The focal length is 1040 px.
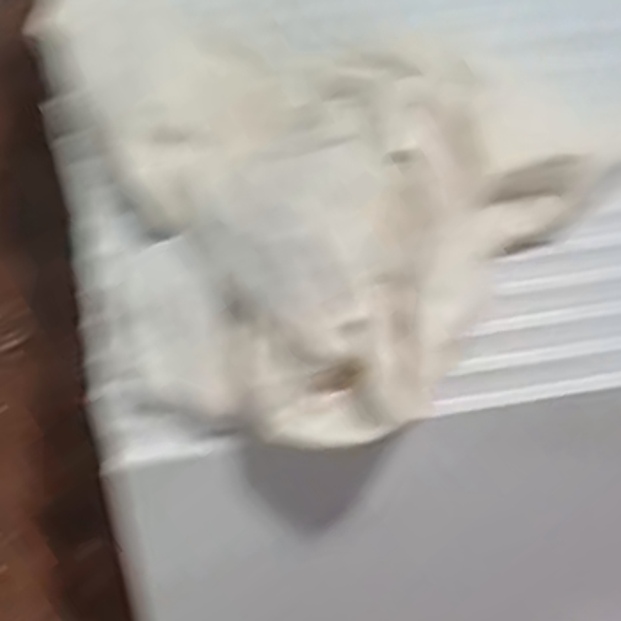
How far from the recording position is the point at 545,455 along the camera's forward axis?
1.502 ft

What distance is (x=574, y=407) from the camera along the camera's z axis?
44.5 cm

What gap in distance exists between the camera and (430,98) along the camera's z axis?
0.448 meters

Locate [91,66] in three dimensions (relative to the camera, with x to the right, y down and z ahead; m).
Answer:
(-0.103, -0.115, 0.494)

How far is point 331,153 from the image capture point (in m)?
0.419

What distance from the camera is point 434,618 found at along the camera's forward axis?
0.479m

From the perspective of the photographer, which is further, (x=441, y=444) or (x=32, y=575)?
(x=32, y=575)

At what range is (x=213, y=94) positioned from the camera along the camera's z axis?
0.478 metres

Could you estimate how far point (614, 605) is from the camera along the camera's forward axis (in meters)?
0.495

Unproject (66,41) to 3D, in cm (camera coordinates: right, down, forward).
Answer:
(-11.6, -12.8, 50.0)

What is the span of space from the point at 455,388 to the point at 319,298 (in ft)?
0.245

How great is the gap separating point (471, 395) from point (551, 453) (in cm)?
5.4

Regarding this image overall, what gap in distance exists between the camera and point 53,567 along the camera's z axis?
51.4 cm

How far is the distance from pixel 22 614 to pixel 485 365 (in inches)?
10.02

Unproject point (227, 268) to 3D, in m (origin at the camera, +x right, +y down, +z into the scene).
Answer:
(-0.035, -0.018, 0.435)

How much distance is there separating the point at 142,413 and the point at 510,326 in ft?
0.528

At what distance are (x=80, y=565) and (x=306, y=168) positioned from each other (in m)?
0.236

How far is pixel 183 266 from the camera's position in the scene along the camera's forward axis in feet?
1.448

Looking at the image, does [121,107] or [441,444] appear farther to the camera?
[121,107]

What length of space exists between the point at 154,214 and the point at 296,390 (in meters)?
0.106

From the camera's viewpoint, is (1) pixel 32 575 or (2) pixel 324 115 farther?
(1) pixel 32 575
